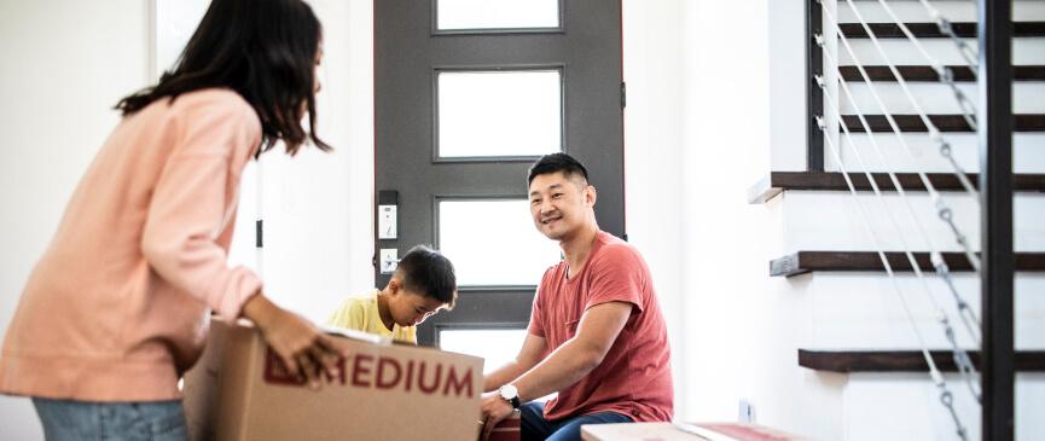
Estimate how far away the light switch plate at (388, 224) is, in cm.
351.8
